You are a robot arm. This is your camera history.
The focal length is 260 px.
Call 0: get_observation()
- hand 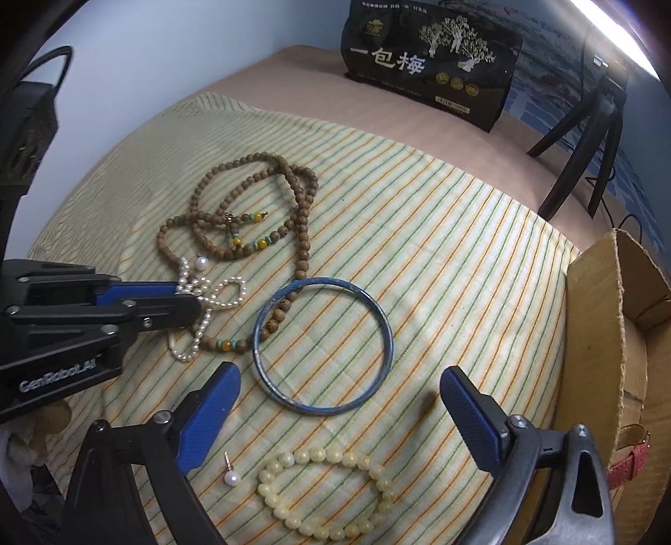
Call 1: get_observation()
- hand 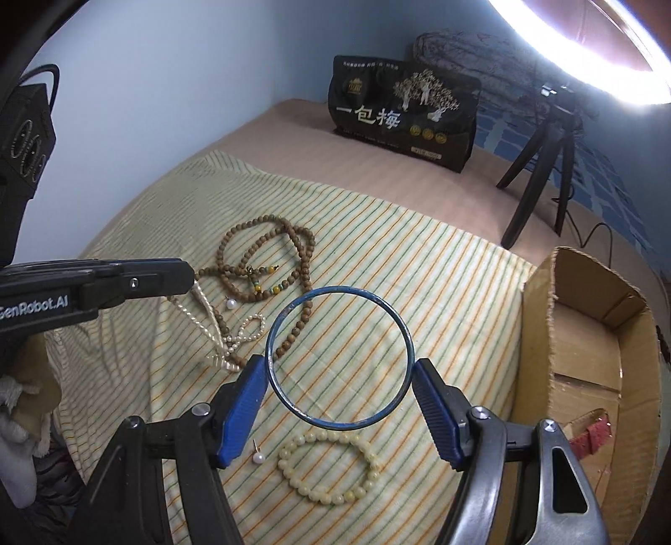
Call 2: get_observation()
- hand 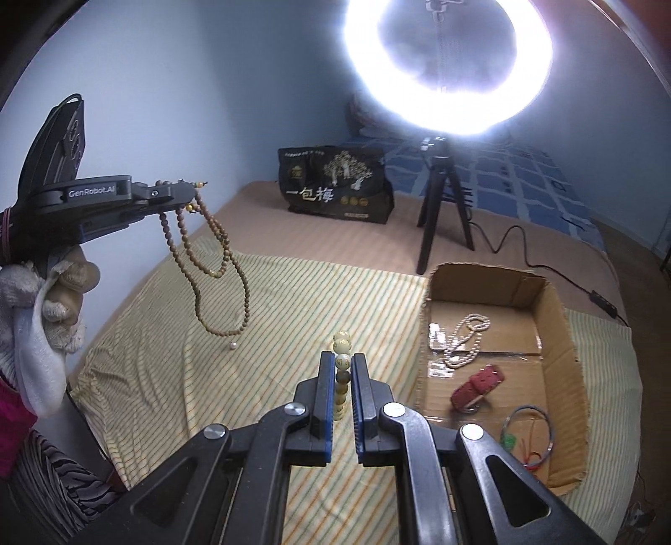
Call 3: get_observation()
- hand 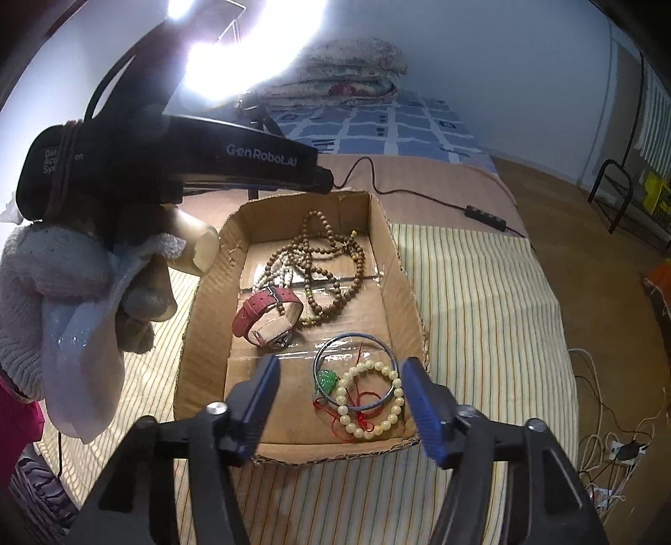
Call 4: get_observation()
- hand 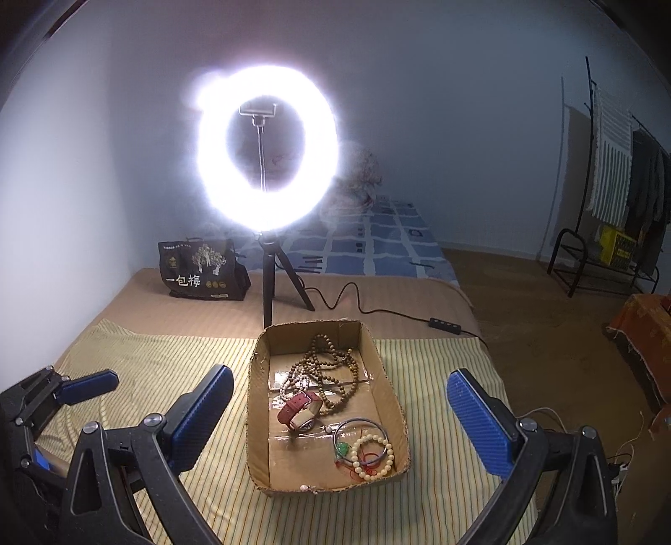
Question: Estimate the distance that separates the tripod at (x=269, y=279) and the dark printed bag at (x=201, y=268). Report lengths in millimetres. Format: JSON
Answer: {"answer_mm": 213}

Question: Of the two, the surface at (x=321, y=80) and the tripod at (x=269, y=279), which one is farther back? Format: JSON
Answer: {"answer": "surface at (x=321, y=80)"}

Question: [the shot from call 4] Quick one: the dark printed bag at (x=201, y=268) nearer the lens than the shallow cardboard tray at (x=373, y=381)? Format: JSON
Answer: {"answer": false}

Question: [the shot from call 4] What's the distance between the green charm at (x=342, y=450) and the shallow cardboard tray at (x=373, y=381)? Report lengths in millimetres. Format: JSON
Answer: {"answer_mm": 118}

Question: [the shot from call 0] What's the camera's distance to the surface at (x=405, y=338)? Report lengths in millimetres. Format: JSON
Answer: {"answer_mm": 131}

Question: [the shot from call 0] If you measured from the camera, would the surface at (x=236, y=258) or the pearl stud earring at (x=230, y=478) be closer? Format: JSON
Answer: {"answer": "pearl stud earring at (x=230, y=478)"}

